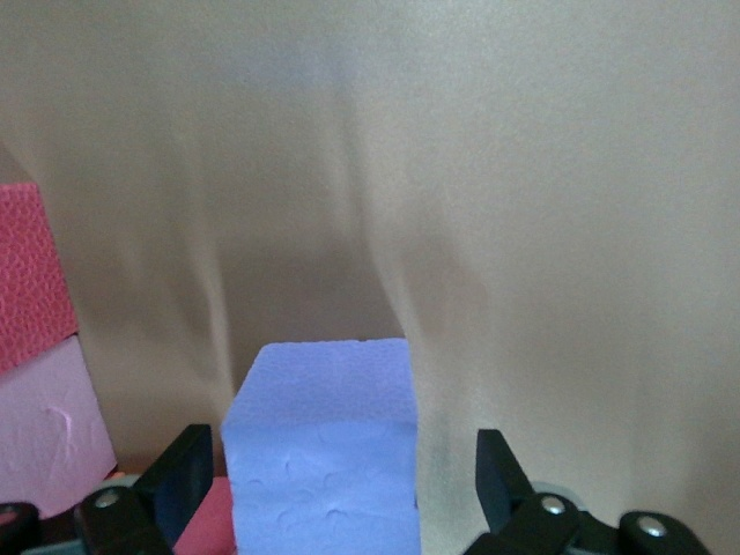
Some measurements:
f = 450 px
Relative to the camera, the surface at (x=349, y=445) sits at a depth of 12.3 cm.
The 3D distance between the surface at (x=349, y=445) and the surface at (x=279, y=182) comes to 9.6 cm.
The surface at (x=60, y=30) is at a depth of 15.1 cm.
The z-distance from the camera to the surface at (x=157, y=226) is 16.8 cm.
In this photo, of the surface at (x=279, y=182) and the surface at (x=583, y=460), the more distant one is the surface at (x=583, y=460).
